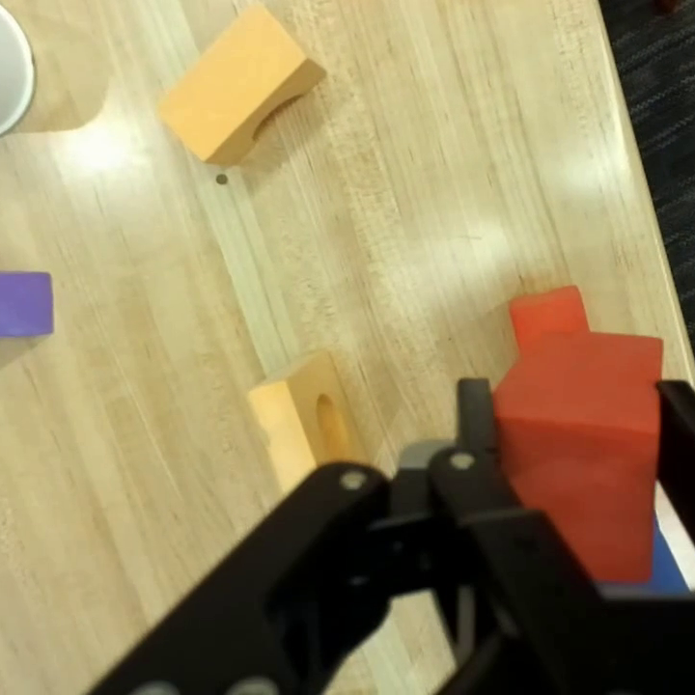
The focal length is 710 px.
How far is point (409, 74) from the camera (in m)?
0.378
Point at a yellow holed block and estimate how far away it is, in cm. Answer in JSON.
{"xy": [256, 70], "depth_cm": 34.7}
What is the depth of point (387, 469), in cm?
41.8
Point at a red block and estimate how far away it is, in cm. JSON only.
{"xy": [577, 408], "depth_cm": 15.6}
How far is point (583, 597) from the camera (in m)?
0.084
